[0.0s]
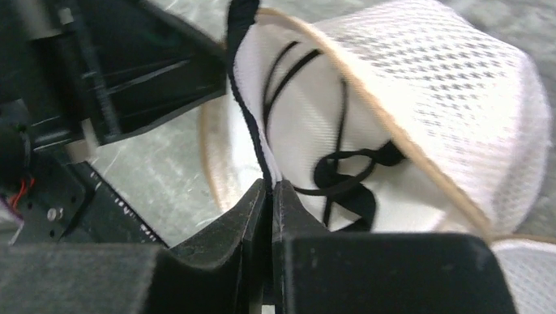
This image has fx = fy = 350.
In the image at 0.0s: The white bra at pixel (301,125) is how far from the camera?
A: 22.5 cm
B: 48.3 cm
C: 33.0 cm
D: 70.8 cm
A
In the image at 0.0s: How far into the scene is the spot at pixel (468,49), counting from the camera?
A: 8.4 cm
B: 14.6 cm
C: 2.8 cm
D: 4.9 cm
B
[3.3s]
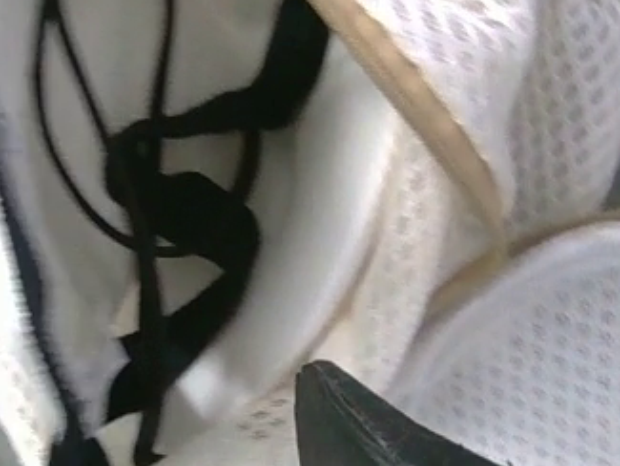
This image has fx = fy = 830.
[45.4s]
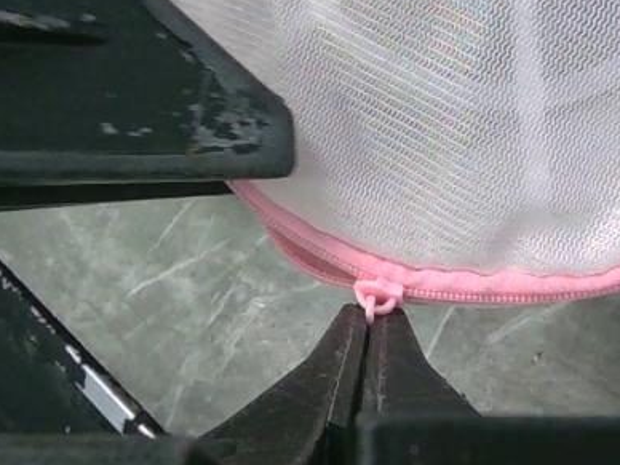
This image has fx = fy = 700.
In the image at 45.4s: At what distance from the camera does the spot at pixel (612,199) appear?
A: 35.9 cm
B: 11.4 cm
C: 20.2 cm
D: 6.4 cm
B
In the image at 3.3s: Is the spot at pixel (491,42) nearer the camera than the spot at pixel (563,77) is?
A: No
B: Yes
B
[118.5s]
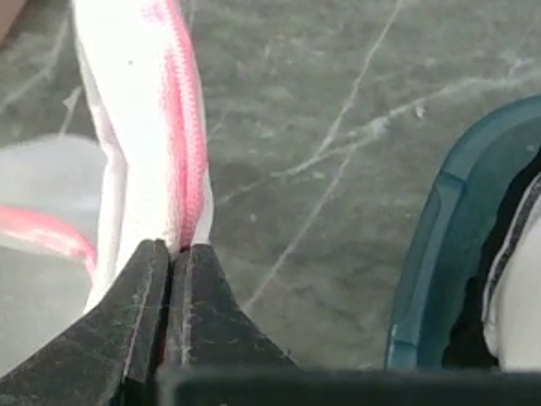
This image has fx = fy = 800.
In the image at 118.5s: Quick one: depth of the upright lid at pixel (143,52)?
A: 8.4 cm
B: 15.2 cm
B
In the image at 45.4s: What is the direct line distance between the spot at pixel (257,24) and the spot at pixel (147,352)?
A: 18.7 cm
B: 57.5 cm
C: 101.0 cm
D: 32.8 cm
A
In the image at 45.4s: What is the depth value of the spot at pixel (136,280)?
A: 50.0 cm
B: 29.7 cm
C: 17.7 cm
B
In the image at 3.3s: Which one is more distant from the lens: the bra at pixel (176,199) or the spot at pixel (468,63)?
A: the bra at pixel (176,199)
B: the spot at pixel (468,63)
A
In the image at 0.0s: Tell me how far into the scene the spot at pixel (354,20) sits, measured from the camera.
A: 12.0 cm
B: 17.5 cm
B
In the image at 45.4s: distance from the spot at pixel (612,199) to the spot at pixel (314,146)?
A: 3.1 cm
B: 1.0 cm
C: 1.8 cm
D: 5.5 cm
D
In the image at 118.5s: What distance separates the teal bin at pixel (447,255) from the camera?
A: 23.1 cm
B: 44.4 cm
B
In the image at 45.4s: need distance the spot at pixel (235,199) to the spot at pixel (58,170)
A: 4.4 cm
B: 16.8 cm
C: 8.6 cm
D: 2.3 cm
B
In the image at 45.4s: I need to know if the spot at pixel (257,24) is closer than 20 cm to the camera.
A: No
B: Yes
B
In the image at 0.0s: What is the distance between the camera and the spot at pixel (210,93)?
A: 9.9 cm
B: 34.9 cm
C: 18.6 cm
C
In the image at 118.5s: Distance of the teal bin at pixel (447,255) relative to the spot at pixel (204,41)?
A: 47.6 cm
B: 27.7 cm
B
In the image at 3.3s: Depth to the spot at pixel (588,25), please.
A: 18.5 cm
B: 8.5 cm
A
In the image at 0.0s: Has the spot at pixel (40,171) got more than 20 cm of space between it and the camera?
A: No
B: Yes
B
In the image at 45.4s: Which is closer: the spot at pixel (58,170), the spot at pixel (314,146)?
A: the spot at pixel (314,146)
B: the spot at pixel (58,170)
B
